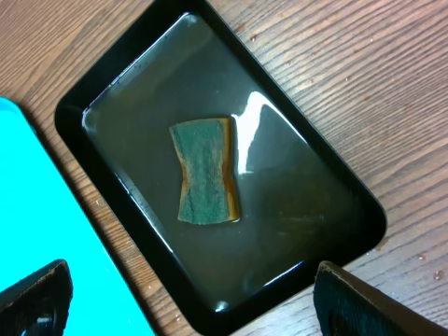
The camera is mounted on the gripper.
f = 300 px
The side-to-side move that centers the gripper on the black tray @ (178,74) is 0.014 metres left.
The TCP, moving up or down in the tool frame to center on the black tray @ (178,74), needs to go 0.030 metres up.
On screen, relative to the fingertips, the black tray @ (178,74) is higher.
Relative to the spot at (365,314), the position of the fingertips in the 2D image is higher.
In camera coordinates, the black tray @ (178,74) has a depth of 0.298 metres.
